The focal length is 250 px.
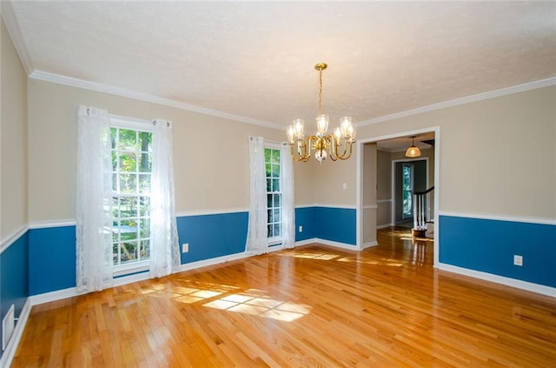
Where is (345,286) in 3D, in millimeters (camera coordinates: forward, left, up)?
(3303, -882, -1343)

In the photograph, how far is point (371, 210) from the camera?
5488 mm

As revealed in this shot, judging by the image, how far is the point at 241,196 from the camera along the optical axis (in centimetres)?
466

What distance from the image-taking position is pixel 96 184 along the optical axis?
3.10m

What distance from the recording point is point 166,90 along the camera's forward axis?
11.1 feet

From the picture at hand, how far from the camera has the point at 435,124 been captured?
405 cm

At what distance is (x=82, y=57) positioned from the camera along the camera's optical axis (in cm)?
254

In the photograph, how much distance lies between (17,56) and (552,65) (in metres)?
5.38

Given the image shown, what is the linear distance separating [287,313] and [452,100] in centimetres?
380

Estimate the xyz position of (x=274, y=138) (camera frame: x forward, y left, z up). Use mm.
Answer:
(5168, 80, 926)

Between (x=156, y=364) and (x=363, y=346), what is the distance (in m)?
1.61

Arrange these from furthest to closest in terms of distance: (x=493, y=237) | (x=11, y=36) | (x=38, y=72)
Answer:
(x=493, y=237) > (x=38, y=72) > (x=11, y=36)

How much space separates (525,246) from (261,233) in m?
3.81

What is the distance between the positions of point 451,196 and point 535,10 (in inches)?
104

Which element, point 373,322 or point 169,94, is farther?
point 169,94

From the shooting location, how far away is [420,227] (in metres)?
6.49

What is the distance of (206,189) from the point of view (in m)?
4.21

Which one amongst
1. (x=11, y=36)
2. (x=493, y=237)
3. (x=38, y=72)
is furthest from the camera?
(x=493, y=237)

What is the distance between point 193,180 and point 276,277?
1.99 metres

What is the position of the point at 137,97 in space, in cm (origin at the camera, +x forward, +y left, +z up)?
(352, 196, 120)

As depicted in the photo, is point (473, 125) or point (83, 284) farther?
point (473, 125)

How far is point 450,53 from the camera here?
7.97ft

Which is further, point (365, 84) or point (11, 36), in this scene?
point (365, 84)
